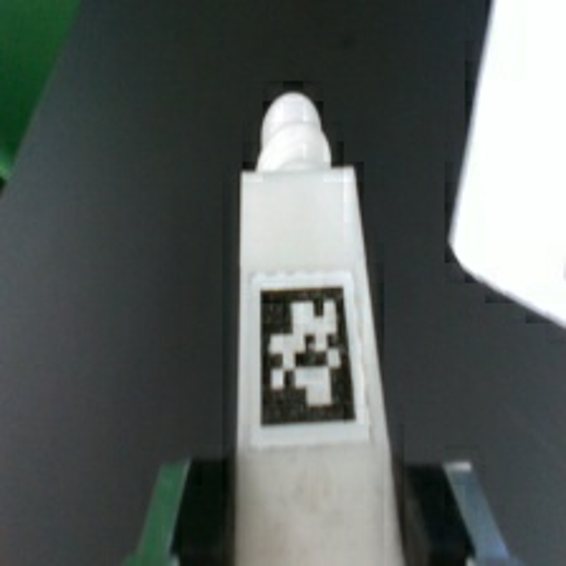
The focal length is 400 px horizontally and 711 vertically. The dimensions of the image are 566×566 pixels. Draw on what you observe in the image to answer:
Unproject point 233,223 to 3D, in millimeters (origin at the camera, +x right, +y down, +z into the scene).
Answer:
(-29, -17, 215)

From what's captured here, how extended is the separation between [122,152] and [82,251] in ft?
0.126

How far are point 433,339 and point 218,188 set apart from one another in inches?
4.74

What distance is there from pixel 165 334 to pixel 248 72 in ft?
0.321

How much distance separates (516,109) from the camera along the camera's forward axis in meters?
0.213

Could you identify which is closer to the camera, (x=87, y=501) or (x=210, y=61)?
(x=87, y=501)

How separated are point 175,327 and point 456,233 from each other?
14.5 cm

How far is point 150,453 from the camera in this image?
19.4cm

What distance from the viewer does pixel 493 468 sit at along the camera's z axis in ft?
0.588

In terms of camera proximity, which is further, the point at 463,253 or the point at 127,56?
the point at 127,56

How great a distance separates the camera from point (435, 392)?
188mm

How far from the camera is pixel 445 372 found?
18.9cm

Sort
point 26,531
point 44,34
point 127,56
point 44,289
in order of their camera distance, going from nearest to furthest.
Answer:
point 26,531 → point 44,289 → point 127,56 → point 44,34

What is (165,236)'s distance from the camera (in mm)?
217

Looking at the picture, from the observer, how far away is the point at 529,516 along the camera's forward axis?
174 mm

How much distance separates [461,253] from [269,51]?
12.4cm

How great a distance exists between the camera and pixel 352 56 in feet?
0.754

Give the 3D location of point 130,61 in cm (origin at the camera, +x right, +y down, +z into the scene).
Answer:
(-9.5, -7.4, 24.4)

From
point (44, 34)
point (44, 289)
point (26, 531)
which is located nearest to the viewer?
point (26, 531)

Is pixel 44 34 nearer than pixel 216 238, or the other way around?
pixel 216 238

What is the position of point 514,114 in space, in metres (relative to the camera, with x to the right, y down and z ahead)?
(0.121, -0.049, 0.213)

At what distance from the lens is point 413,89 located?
22.2cm

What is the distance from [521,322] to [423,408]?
53 mm
